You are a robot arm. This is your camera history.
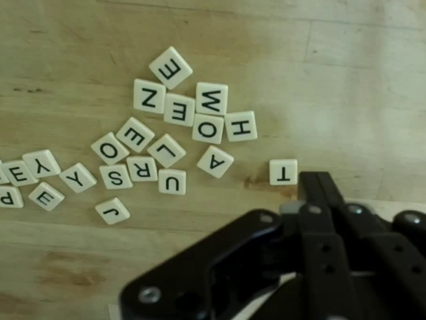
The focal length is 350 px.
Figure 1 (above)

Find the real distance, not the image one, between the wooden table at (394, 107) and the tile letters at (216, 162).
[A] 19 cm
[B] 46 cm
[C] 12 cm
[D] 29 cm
C
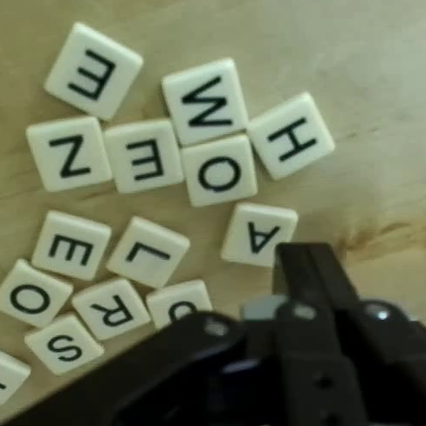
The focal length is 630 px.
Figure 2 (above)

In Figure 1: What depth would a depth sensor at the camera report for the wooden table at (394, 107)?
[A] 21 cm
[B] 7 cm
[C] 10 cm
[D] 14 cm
A
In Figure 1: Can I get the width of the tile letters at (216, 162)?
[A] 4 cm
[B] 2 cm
B
